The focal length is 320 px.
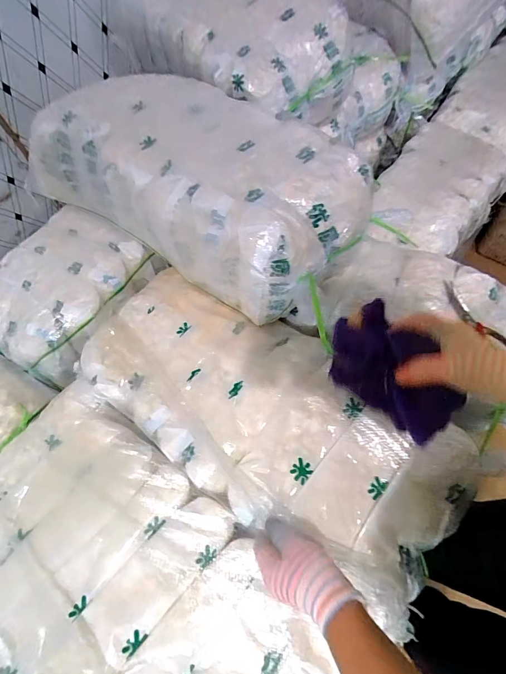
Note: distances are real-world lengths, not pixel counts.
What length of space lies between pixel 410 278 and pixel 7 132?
1110mm

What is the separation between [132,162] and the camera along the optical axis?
0.490m

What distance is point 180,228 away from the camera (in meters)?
0.464

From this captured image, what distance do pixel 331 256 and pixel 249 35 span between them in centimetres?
49.1

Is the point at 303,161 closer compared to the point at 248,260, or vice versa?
the point at 248,260

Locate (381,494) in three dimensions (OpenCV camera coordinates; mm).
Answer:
(168, 207, 424)

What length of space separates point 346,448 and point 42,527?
16.91 inches

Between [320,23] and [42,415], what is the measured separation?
89.0cm

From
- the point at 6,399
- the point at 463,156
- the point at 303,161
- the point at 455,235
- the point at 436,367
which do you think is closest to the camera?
the point at 436,367

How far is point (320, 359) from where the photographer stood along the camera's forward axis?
1.651ft

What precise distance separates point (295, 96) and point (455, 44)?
1.971 feet

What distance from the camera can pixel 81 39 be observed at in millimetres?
915

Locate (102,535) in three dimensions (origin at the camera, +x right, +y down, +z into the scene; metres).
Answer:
(-0.202, 0.266, 0.434)

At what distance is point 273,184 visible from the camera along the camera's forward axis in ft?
1.488

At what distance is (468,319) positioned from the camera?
53.2cm

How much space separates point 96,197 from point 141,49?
0.471 metres

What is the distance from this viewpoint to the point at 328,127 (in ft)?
2.640

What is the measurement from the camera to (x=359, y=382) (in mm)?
358

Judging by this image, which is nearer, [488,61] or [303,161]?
[303,161]

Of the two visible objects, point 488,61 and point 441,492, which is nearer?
point 441,492

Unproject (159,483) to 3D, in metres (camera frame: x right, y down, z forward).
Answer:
(-0.133, 0.207, 0.459)

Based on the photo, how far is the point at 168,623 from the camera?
38.6 cm

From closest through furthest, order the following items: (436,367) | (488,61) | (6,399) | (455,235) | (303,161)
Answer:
(436,367), (303,161), (6,399), (455,235), (488,61)
